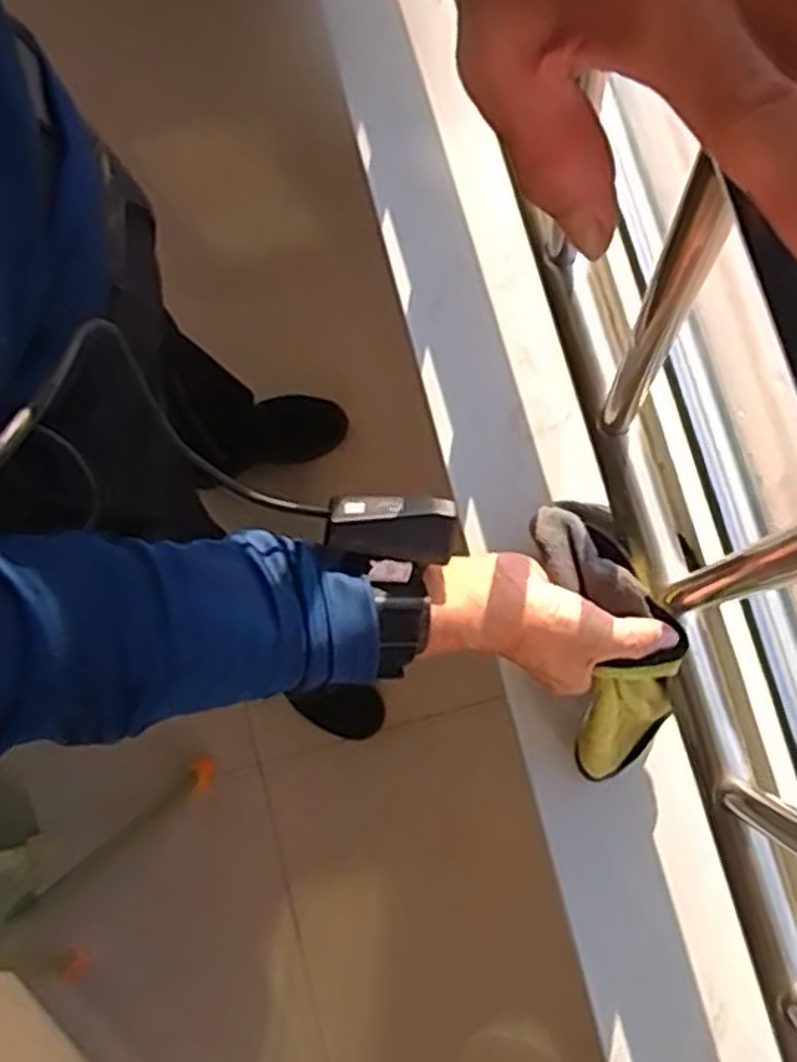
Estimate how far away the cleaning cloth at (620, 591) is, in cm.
58.7
